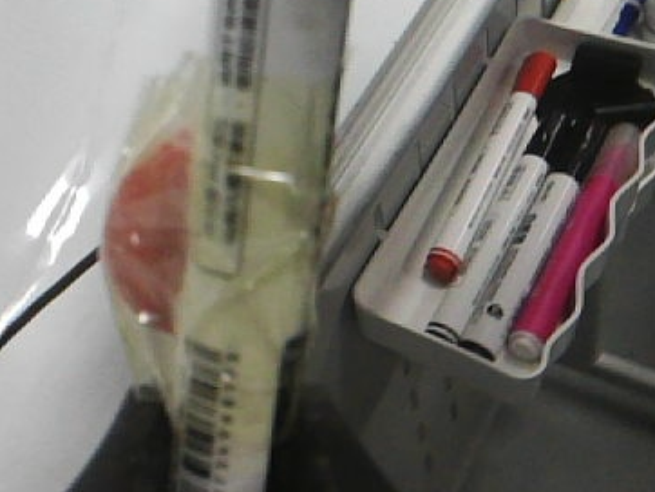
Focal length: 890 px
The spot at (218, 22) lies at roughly 3.2 in from the camera.
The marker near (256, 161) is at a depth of 3.3 in.
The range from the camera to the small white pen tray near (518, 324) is 15.4 in.
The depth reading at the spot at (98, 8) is 8.7 in.
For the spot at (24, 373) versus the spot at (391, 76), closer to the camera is the spot at (24, 373).
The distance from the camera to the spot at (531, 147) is 17.7 in.
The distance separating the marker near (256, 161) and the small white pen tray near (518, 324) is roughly 12.6 in.
